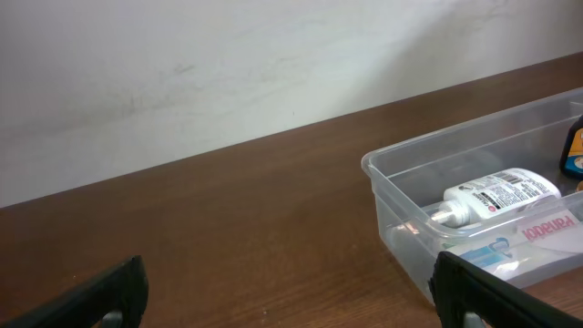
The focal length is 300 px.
Q: What is the projected distance from the fingertips to the container at pixel (513, 138) along the approach direction?
A: 25.3 centimeters.
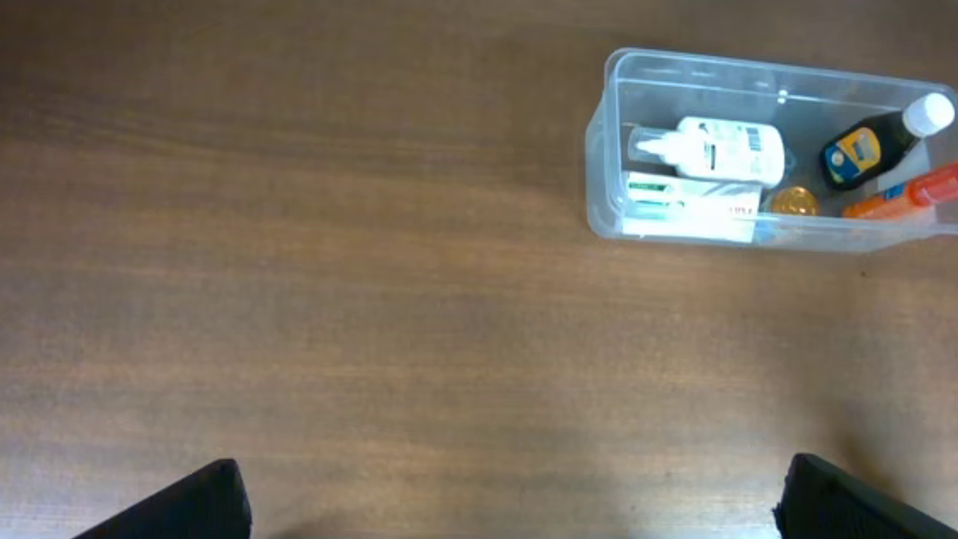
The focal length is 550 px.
Q: What is the projected distance from the fingertips to the container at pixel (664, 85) along the approach direction?
A: 42.2 centimeters.
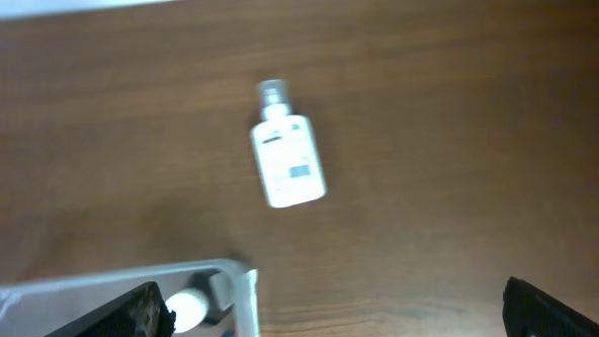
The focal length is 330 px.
Q: What is the projected distance from the fingertips to the container at pixel (41, 304) along the approach direction?
A: 20.4 centimeters.
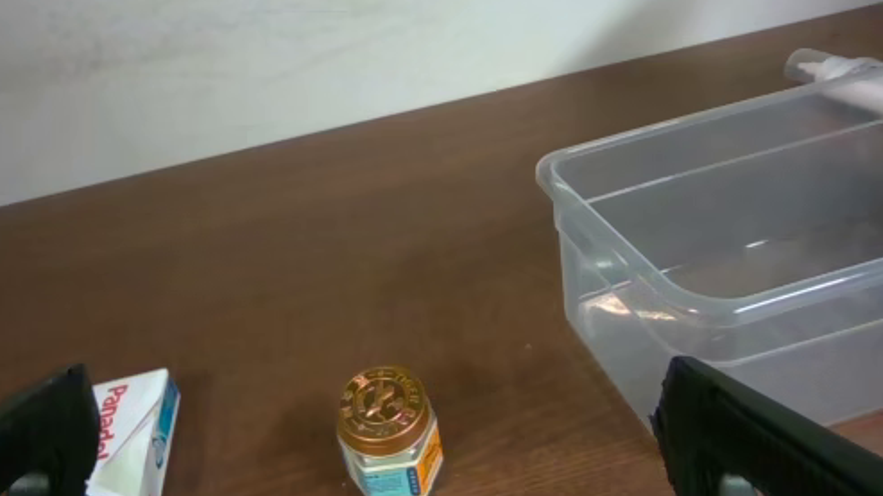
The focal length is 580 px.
Q: What is the projected distance from the fingertips to the container at pixel (387, 419) along the approach direction?
A: 9.9 centimeters.
